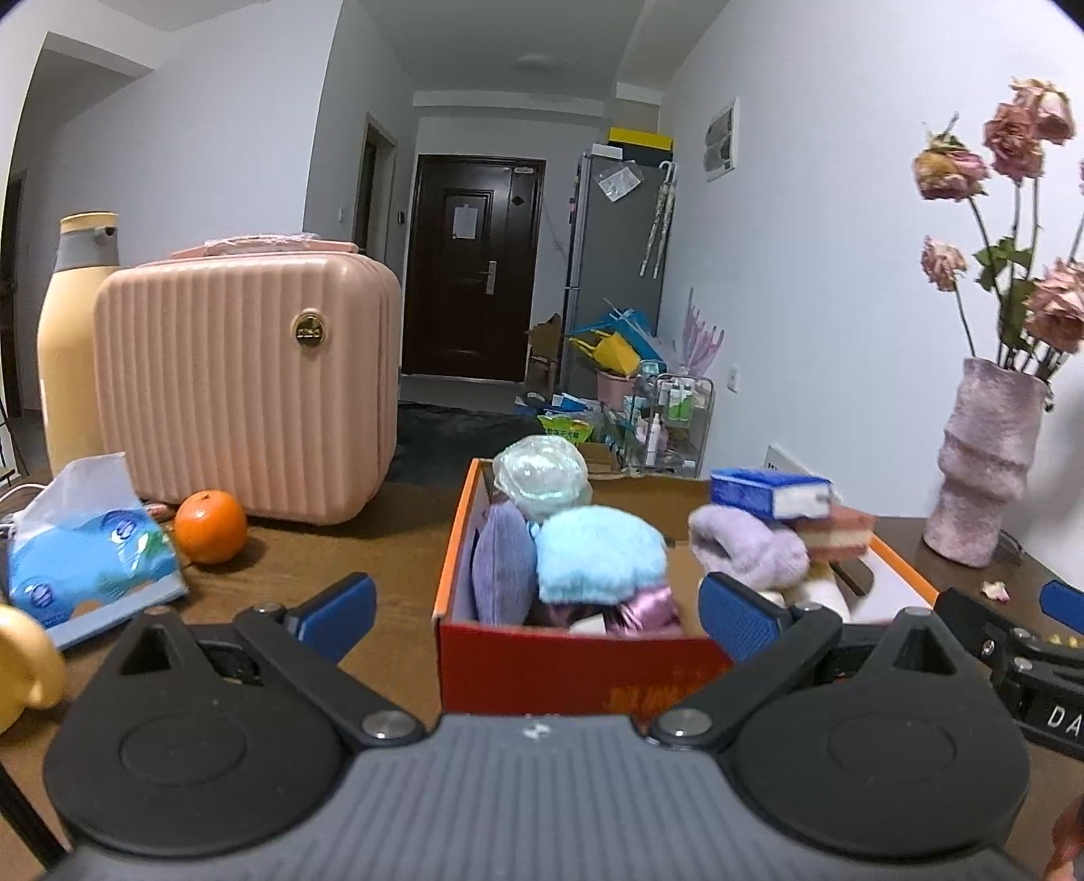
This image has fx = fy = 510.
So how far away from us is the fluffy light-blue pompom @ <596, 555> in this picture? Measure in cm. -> 28.4 cm
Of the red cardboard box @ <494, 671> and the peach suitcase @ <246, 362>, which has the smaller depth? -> The red cardboard box
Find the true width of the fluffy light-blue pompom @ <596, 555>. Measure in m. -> 0.077 m
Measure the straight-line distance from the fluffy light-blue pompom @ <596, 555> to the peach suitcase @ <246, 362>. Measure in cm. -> 30.3 cm
